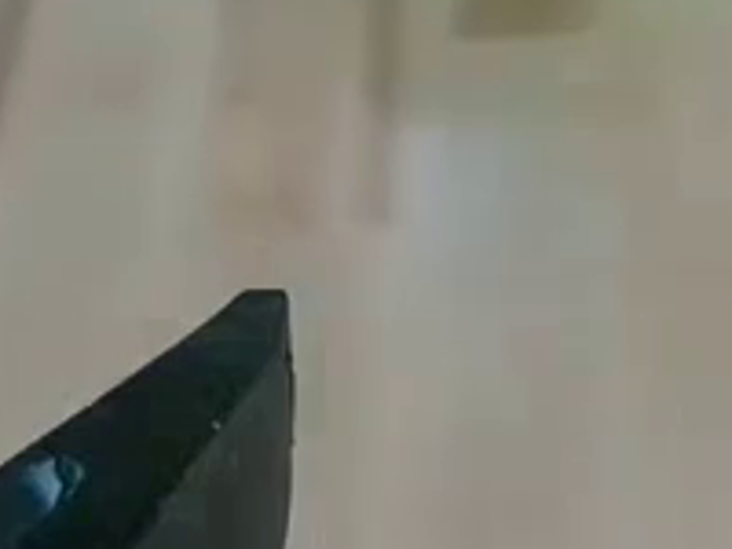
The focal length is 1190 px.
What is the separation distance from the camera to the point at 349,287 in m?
0.23

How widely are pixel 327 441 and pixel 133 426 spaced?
0.14 metres

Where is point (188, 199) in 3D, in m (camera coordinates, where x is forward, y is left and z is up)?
(0.244, 0.036, 0.016)

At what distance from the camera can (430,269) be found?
23.1 cm

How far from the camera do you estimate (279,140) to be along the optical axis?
0.25 m

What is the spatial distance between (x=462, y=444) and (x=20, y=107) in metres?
0.12

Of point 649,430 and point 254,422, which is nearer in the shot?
point 254,422

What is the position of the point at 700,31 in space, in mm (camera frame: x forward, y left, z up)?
(254, -74, 53)

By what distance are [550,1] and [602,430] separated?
10.2cm

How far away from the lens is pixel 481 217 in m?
0.23

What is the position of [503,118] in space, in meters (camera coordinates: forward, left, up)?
(0.247, -0.029, 0.033)

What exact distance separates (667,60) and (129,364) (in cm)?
12.7

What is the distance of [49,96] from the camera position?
0.857ft

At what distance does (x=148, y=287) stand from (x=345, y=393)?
0.04m

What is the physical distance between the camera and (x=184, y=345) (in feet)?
0.30

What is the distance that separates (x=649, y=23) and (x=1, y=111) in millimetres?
143

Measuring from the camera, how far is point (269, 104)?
0.835ft

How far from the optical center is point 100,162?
251mm

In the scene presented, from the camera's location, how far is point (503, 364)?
0.720 ft
